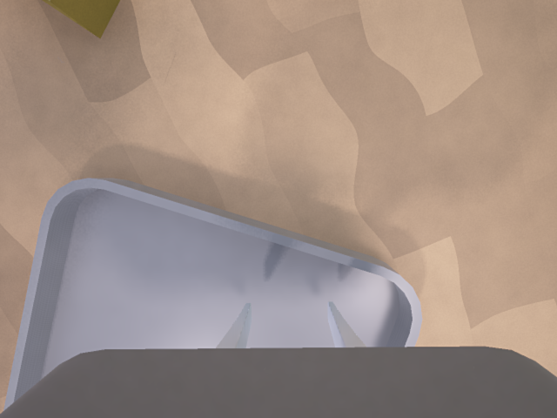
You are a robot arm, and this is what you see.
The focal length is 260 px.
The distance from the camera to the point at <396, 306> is 16.6 cm.
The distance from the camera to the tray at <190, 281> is 17.0 cm.
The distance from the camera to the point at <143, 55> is 15.9 cm.
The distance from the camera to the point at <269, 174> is 16.4 cm.
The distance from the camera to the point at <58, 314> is 17.7 cm.
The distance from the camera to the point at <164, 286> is 17.2 cm.
